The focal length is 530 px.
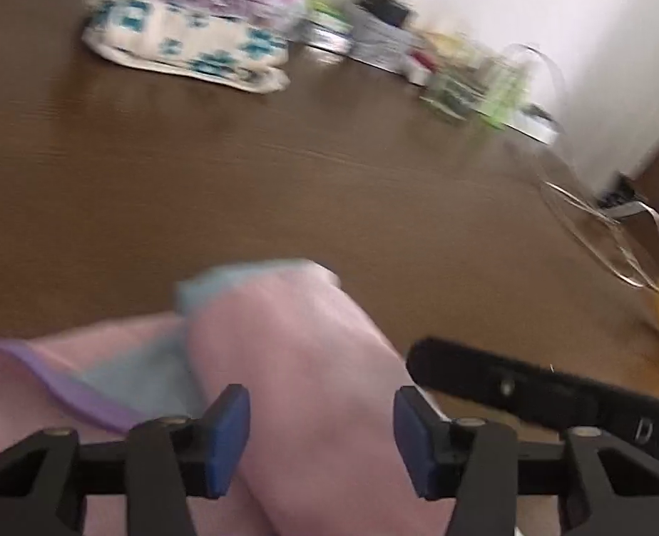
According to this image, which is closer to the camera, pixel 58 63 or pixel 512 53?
pixel 58 63

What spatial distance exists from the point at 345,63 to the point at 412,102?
10.0 centimetres

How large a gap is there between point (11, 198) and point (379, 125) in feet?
1.261

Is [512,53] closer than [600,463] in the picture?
No

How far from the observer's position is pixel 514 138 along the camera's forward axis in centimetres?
81.6

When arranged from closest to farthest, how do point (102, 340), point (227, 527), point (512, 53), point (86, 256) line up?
point (227, 527) < point (102, 340) < point (86, 256) < point (512, 53)

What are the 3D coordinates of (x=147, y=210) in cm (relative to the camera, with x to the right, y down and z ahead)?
(-9.6, -3.0, 26.8)

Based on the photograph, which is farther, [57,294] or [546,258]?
[546,258]

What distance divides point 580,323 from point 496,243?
0.105 meters

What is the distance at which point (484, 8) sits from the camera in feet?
2.693

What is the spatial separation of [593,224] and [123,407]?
0.695 meters

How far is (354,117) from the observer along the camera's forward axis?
0.515 m

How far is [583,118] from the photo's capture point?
47.76 inches

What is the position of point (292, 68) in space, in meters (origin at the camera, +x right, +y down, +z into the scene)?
(-0.040, -0.214, 0.543)

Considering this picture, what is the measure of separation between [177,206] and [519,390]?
0.661 ft

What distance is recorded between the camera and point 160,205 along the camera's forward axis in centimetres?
27.7

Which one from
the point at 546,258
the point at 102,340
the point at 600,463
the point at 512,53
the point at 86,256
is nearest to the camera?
the point at 600,463

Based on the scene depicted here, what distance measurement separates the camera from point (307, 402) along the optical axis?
18.1 centimetres

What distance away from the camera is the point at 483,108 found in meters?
0.801

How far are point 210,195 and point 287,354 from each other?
0.486ft

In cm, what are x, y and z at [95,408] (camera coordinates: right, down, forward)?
(-8.1, 4.8, 16.6)

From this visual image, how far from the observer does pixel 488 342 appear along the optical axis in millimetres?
335

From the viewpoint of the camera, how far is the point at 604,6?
0.932 metres
